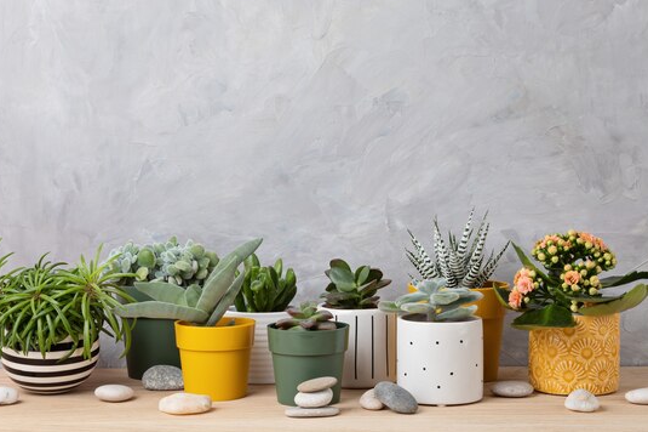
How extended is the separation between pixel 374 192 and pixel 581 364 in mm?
446

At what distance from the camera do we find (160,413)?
3.78 ft

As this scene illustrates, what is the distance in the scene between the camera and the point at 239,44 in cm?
146

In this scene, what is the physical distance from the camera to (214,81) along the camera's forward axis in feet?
4.80

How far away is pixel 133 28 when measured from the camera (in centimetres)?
146

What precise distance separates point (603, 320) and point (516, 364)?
261 millimetres

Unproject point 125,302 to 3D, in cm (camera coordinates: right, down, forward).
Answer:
(-31, 14, 135)

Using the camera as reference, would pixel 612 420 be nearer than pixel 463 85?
Yes

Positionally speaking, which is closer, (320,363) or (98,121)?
(320,363)

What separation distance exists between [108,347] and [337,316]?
447 millimetres

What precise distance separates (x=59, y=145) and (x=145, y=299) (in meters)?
0.34

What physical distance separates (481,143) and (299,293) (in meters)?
0.40

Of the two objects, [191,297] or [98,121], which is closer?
[191,297]

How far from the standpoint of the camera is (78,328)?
1.23 m

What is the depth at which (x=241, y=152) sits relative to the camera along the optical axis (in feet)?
4.81

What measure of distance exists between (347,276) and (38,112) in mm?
620

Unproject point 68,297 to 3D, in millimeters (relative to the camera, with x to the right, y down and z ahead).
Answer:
(-370, 118, 1234)

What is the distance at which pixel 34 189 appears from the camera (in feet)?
4.85

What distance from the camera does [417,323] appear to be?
119cm

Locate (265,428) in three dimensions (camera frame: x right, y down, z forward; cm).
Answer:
(-7, 27, 108)

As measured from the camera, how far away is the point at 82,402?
1218 millimetres
